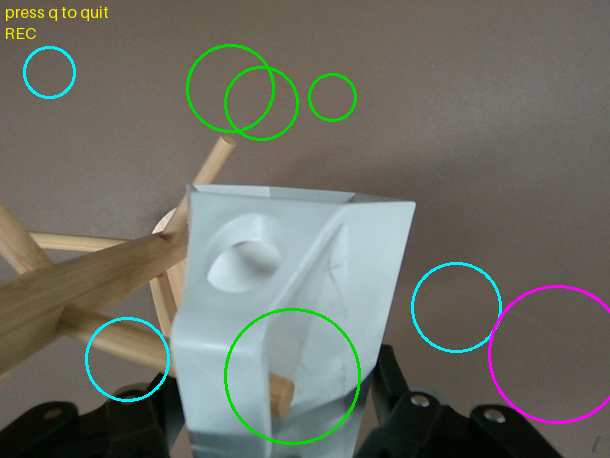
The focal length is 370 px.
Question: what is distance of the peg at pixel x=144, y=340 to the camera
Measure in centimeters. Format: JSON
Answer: {"result_cm": 11.1}

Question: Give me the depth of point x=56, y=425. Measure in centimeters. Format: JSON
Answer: {"result_cm": 9.8}

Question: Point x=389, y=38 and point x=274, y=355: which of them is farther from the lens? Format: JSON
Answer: {"result": "point x=389, y=38"}

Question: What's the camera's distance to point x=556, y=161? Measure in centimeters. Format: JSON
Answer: {"result_cm": 38.2}

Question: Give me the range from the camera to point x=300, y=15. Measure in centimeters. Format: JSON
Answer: {"result_cm": 35.2}

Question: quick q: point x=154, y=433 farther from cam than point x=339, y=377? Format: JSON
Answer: {"result": false}

